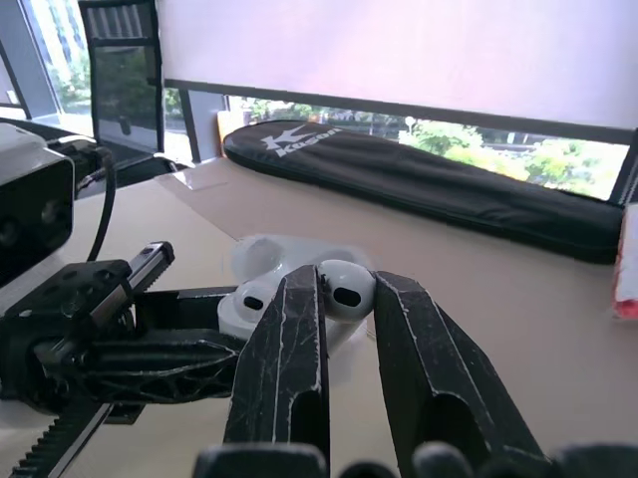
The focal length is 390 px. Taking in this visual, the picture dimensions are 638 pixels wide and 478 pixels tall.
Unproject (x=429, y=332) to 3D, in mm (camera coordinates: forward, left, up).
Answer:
(70, -19, -16)

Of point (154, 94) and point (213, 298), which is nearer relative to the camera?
point (213, 298)

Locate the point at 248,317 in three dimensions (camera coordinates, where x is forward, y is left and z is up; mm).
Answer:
(126, 23, -24)

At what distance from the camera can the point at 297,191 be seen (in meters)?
0.589

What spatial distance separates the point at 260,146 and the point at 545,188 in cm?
44.4

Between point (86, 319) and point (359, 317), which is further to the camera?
point (86, 319)

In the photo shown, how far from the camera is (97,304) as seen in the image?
0.444 feet

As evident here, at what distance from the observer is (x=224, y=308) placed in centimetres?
13.1

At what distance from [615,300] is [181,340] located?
35.1cm

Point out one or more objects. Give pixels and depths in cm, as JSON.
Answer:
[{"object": "seated earbud", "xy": [252, 297], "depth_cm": 13.4}]

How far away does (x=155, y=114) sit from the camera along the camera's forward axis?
130.1cm

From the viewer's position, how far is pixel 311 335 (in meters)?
0.067

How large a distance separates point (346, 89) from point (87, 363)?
0.908 metres

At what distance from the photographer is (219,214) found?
53.4 cm

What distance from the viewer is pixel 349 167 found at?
57.9 cm

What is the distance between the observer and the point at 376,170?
0.561 m

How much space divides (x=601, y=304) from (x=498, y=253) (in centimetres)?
10.7
